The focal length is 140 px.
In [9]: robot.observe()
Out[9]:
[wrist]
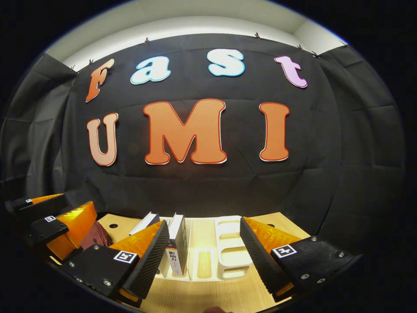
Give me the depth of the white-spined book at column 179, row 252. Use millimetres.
281 mm.

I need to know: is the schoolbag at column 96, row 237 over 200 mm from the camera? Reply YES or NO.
YES.

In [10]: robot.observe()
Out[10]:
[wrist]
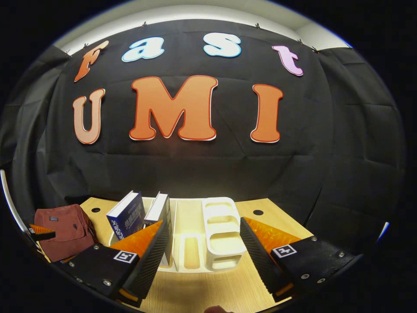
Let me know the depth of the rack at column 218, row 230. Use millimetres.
305 mm.

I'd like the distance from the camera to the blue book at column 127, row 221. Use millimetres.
247 mm.

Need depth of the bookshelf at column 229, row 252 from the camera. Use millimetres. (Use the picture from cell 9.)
291 mm.

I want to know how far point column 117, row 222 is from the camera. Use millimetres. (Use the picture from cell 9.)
603 mm.

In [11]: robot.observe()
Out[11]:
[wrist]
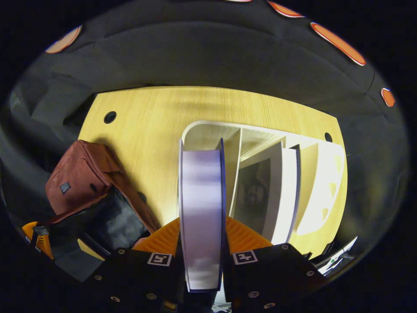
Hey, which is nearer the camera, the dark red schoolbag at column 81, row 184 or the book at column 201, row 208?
The book.

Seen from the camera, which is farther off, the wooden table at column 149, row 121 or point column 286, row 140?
The wooden table at column 149, row 121.

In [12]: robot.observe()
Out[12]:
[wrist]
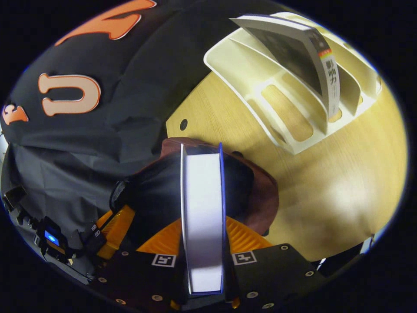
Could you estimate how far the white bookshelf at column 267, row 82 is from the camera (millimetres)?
289 mm.

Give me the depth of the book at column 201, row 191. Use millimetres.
117 mm.

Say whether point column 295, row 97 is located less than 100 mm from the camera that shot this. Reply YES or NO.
NO.

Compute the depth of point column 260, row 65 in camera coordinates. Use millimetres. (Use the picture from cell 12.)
244 mm.

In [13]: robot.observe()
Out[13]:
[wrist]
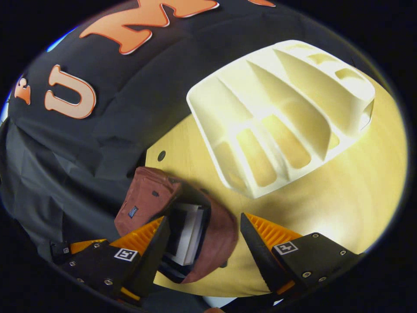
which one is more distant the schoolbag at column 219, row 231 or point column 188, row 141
Point column 188, row 141.

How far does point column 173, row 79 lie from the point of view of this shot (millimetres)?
396 mm.

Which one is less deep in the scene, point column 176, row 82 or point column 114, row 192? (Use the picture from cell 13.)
Point column 176, row 82.

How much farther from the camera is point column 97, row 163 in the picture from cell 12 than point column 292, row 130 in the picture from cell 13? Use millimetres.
330 mm.

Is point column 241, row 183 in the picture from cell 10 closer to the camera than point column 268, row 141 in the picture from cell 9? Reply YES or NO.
NO.

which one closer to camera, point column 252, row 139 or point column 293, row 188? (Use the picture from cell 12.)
Point column 293, row 188.

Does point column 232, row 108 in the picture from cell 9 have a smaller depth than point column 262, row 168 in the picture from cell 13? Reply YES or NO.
NO.

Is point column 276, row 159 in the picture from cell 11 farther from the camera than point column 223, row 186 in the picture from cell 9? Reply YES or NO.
NO.

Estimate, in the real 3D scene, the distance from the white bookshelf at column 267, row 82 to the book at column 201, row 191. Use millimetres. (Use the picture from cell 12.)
340 mm.

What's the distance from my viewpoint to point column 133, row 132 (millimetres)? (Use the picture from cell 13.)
553 mm.

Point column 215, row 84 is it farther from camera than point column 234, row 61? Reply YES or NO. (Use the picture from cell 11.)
YES.

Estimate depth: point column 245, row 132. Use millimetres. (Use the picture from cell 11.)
217 mm.

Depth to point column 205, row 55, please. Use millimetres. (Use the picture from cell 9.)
550 mm.

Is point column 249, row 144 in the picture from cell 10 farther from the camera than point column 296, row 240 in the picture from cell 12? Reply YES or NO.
YES.

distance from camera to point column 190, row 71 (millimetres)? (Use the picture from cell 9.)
558 mm.

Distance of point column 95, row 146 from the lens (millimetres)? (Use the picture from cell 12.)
575 mm.

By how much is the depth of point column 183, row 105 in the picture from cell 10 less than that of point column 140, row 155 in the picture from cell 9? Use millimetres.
91 mm.

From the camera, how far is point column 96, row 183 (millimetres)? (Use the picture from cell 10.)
559 mm.

